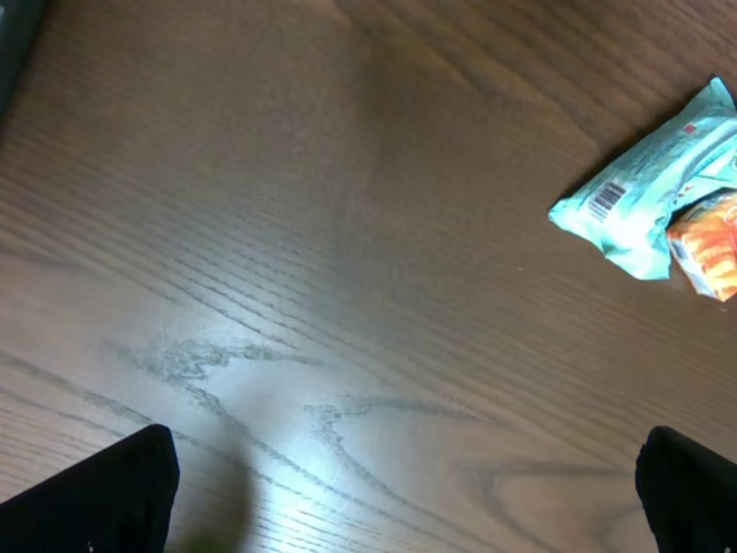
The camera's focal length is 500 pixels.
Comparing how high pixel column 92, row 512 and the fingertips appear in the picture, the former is lower.
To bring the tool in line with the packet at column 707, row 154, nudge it right.
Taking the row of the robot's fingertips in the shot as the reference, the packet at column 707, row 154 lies above it.
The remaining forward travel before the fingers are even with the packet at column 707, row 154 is 0.193 meters.
